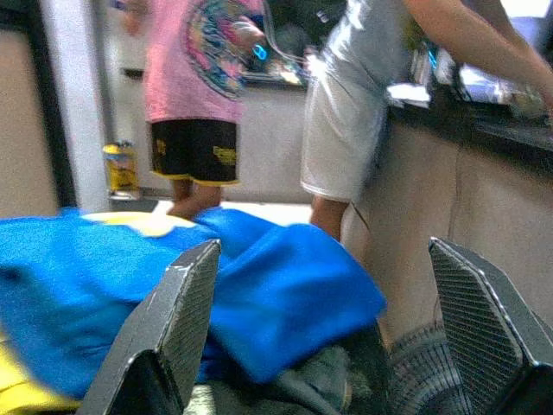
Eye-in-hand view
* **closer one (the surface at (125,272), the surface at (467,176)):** The surface at (125,272)
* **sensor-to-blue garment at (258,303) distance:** 23.1 cm
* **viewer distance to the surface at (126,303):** 19.3 cm
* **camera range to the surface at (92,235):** 22.5 cm
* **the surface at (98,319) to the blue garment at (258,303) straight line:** 9.3 cm
